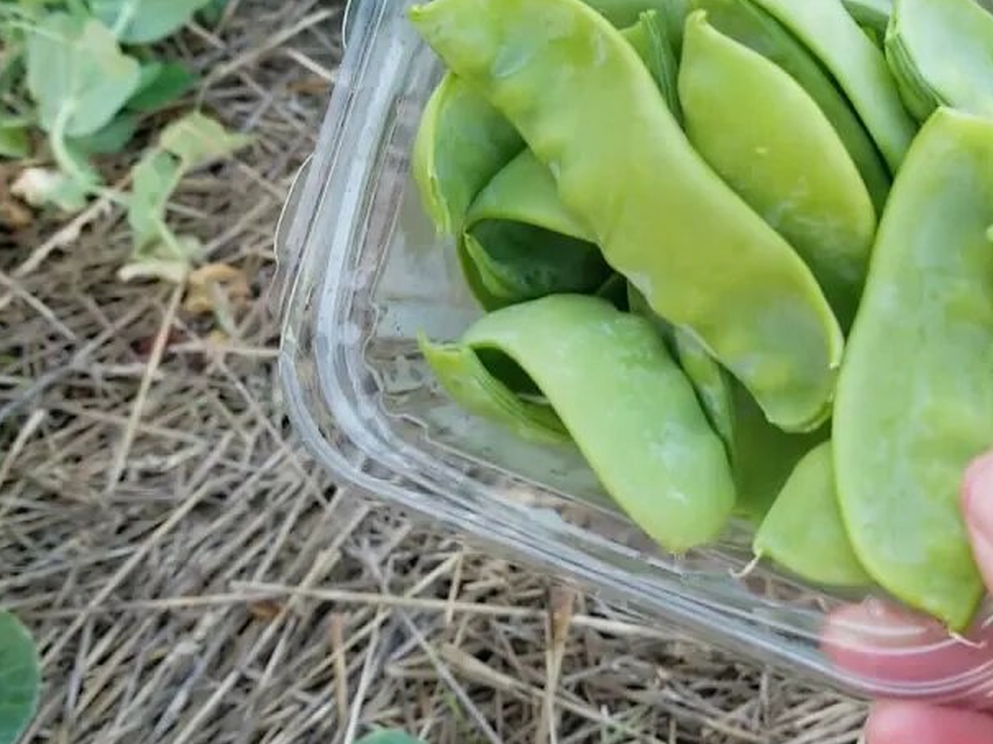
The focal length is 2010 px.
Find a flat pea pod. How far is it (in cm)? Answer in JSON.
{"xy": [929, 362], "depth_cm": 34.7}
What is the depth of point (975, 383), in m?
0.35
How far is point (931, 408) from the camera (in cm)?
34.5
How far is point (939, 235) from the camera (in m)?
0.35
